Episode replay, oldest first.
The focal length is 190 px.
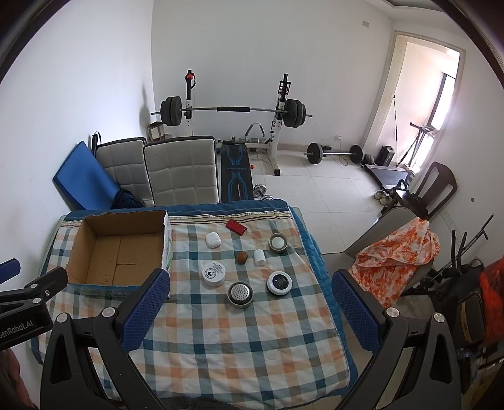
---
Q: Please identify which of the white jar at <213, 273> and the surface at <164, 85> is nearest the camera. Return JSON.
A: {"value": "white jar at <213, 273>"}
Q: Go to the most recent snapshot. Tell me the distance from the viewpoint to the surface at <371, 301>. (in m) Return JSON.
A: {"value_m": 0.077}
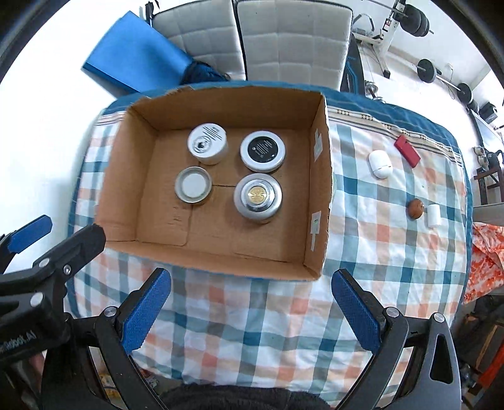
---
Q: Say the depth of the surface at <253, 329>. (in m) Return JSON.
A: {"value_m": 0.288}
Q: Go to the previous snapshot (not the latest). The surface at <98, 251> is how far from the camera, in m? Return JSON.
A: {"value_m": 0.528}
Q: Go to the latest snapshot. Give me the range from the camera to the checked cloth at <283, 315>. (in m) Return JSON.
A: {"value_m": 0.286}
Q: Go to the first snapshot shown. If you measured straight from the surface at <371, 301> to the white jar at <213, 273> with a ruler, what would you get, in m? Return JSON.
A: {"value_m": 0.485}
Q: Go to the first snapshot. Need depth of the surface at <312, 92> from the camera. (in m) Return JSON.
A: {"value_m": 1.947}
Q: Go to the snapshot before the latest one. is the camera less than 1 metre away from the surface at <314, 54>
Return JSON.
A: {"value": false}
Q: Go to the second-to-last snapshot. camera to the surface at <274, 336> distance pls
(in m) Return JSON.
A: {"value_m": 0.432}
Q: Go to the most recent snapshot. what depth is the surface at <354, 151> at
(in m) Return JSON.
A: {"value_m": 0.309}
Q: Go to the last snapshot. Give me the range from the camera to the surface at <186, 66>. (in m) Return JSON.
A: {"value_m": 0.644}
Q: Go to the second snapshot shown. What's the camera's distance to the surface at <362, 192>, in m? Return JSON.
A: {"value_m": 0.299}
